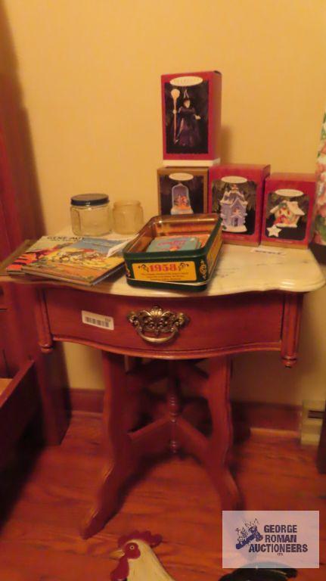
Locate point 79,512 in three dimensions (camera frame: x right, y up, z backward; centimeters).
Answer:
(-23, -60, -117)

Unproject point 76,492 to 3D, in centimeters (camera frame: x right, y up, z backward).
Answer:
(-25, -57, -122)

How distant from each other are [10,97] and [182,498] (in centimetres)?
118

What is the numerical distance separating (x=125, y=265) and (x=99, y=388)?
823 millimetres

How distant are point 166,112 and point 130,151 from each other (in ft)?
0.80

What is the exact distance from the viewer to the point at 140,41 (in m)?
1.05

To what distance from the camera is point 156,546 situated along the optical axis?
1069mm

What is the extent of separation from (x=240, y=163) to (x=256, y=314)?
49 cm

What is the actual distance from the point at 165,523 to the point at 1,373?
649 mm

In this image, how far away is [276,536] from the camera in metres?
1.08

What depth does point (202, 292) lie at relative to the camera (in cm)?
74

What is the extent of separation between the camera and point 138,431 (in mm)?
1192

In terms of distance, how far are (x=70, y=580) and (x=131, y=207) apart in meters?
0.88

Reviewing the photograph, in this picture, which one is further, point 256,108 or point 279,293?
point 256,108

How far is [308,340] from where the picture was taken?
1271mm

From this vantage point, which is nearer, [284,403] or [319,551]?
[319,551]

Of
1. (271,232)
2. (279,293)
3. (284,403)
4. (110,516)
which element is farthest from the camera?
(284,403)

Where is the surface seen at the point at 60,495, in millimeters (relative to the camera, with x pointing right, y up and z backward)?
(-287, -574, -1216)

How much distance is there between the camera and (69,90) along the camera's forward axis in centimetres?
112

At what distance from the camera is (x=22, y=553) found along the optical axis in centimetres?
107

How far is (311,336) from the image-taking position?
1.26 meters

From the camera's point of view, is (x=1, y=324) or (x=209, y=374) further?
(x=1, y=324)

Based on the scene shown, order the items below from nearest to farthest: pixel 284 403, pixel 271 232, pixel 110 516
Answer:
pixel 271 232 < pixel 110 516 < pixel 284 403
